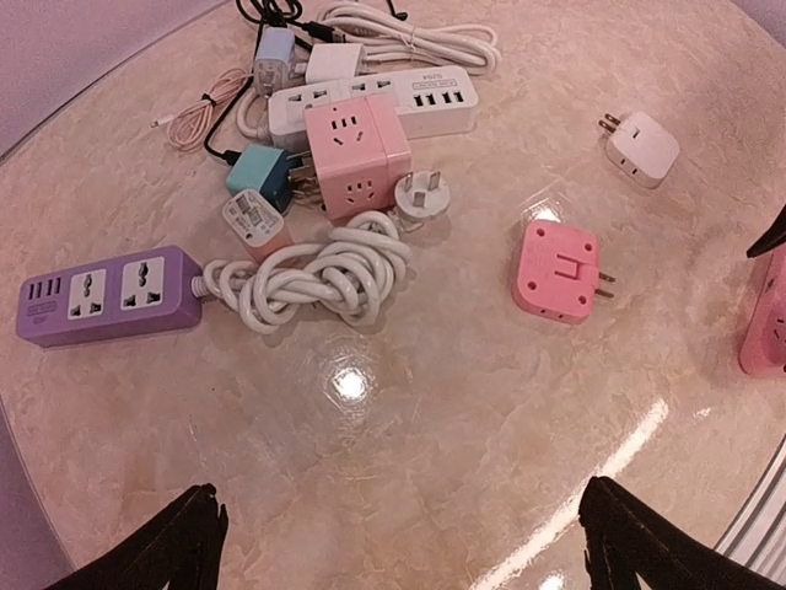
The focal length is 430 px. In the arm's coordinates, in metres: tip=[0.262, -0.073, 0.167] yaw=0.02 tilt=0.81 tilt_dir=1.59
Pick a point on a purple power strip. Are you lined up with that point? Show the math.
Purple power strip: at (108, 293)
Spot straight below the gripper: (399, 474)
Offset right in the image ≈ -0.193 m
Offset up in the image ≈ 0.108 m
Image right, in the arm's axes = (cos(yaw), sin(yaw)) = (cos(0.02), sin(0.02)) = (1.000, 0.020)
Image up, in the arm's axes = (-sin(yaw), cos(yaw)) = (-0.020, 1.000)
Move = offset right × image right + offset up × image up = -0.193 × (1.000, 0.020) + 0.108 × (-0.020, 1.000) = (-0.195, 0.104) m
New position = tip + move = (0.262, -0.073) + (-0.195, 0.104) = (0.067, 0.031) m
Distance to move = √((-0.195)² + 0.104²) = 0.221 m
Lined up (within 0.02 m)? 0.221 ≥ 0.02, so no
